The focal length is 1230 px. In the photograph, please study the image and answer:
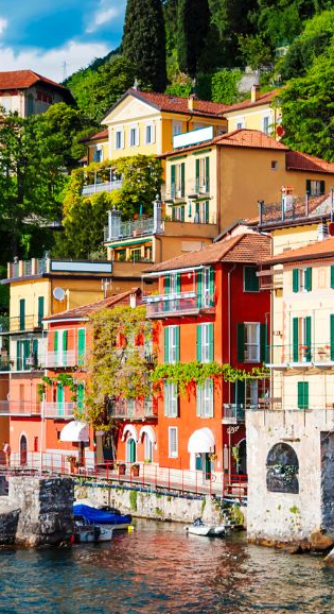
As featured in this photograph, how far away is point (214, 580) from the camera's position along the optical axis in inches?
1413

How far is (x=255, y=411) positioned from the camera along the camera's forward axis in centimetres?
4528

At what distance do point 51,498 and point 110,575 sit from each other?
8688mm

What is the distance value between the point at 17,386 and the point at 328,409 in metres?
31.2

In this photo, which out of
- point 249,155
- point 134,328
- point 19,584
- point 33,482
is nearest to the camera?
point 19,584

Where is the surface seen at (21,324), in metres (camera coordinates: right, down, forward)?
(-8.43, 1.02, 71.90)

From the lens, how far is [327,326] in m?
47.7

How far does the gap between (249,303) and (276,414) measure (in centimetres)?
1100

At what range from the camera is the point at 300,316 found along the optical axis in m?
49.4

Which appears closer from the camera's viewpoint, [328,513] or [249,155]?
[328,513]

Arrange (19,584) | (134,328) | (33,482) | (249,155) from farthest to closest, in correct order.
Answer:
(249,155) → (134,328) → (33,482) → (19,584)

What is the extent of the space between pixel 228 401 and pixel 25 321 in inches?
849

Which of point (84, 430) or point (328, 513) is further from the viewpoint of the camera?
point (84, 430)

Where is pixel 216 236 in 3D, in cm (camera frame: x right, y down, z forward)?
(277, -392, 6865)

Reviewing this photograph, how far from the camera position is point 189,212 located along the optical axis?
2832 inches

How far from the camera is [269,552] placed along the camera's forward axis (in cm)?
4120

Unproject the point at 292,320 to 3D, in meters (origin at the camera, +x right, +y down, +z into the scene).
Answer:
(5.08, 0.54, 49.99)

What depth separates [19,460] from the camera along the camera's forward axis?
222 feet

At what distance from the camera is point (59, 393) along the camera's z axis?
65.8m

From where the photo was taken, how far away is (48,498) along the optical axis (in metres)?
46.3

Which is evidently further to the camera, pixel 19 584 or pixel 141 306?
pixel 141 306

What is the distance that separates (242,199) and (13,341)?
51.1ft

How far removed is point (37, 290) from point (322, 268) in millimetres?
26147
